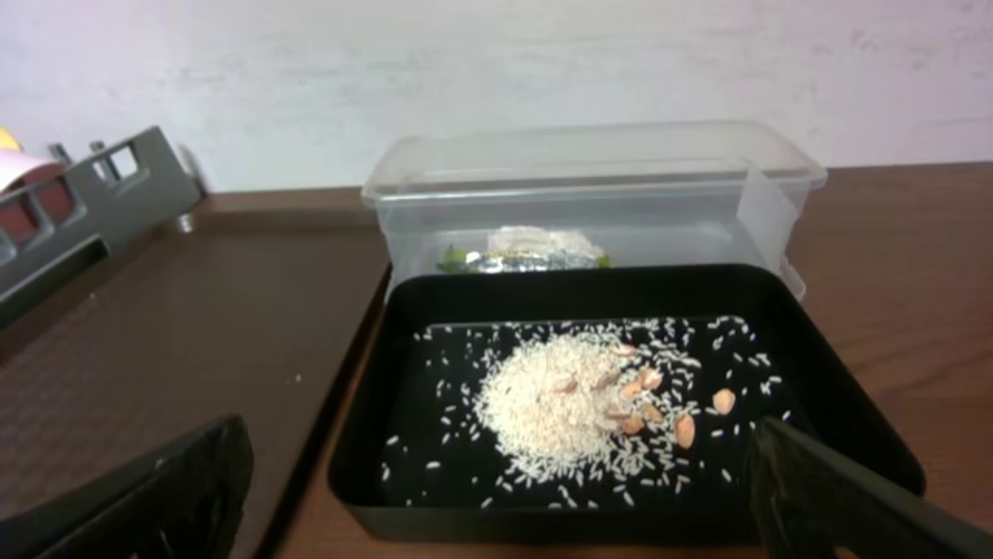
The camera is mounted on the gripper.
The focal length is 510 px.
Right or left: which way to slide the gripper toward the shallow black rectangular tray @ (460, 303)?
left
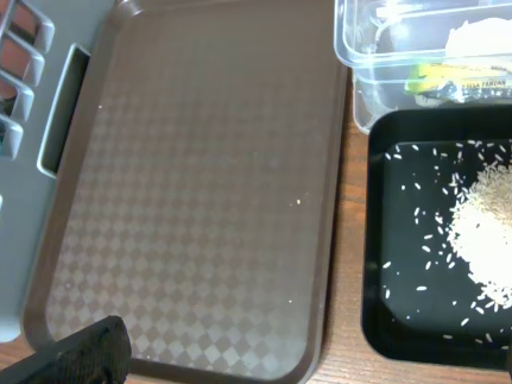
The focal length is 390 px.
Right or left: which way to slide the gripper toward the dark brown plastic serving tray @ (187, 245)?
left
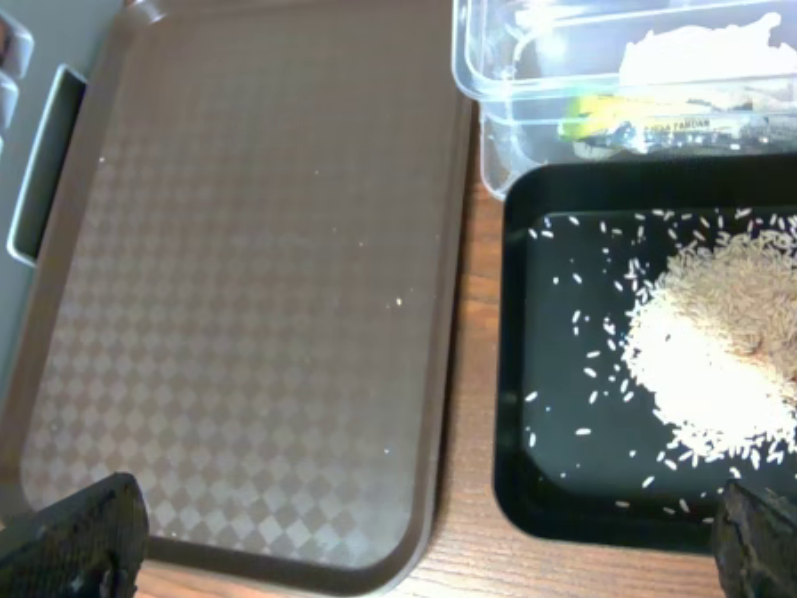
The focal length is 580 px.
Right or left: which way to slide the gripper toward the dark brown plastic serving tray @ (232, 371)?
left
